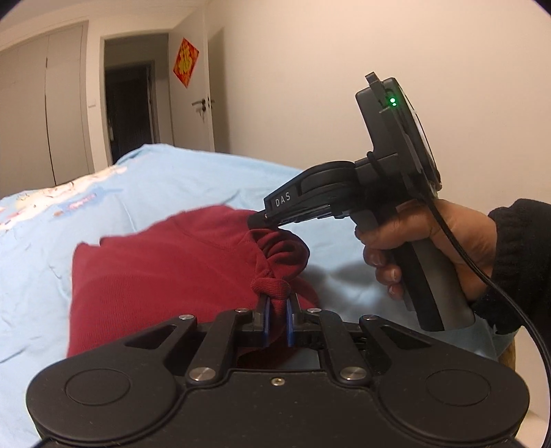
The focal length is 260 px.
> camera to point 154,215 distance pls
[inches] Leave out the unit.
19
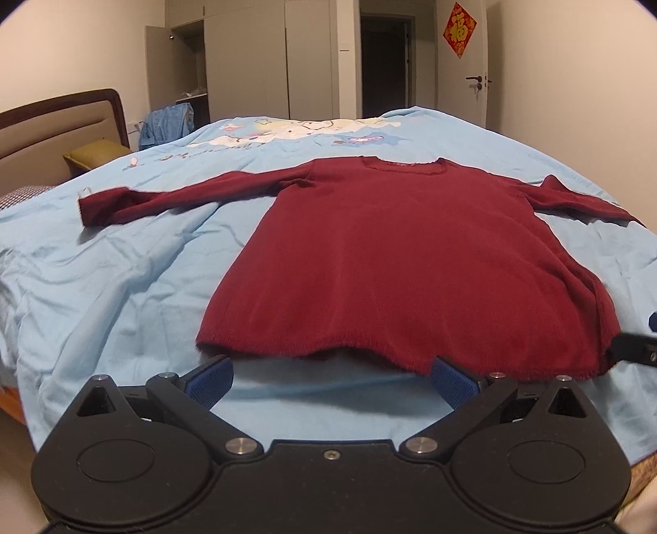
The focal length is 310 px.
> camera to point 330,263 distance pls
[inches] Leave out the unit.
11
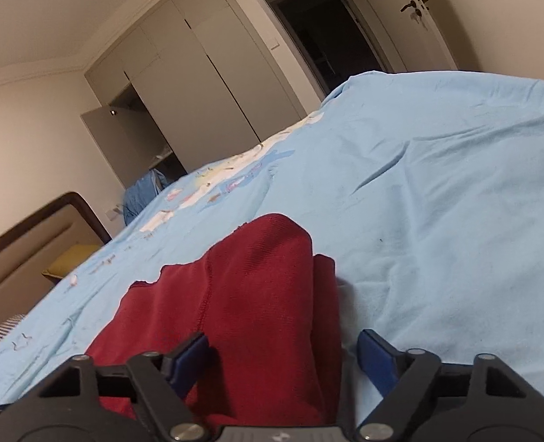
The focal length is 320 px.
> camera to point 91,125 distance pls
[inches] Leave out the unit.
112
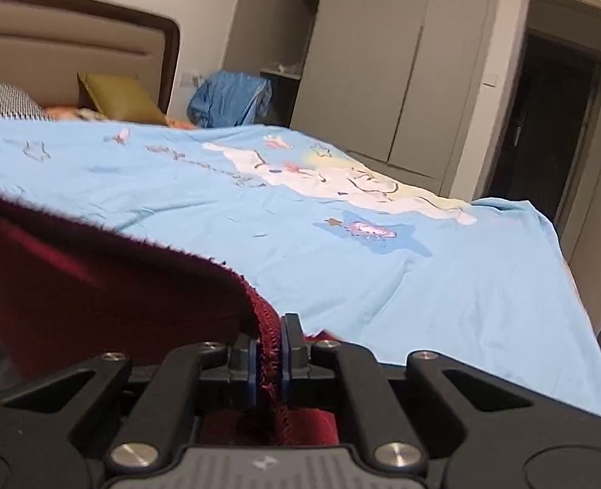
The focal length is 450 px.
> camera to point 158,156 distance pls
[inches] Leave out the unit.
50
